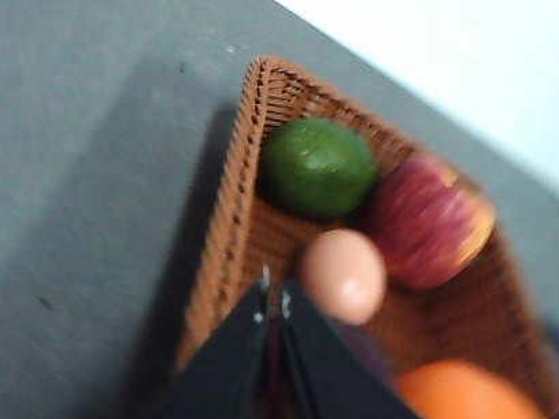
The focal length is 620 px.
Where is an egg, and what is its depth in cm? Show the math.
Pixel: (343, 275)
Endpoints: (312, 242), (379, 309)
Span in pixels = √((379 - 312)² + (309 - 242)²) = 95 px
Actual span ≈ 4.6 cm
Distance = focal length × actual span / span in pixels = 620 × 4.6 / 95 = 30.0 cm
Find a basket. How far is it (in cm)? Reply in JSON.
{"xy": [234, 221], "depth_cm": 24.9}
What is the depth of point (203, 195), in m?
0.36
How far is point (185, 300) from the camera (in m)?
0.29
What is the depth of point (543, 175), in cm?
82.8
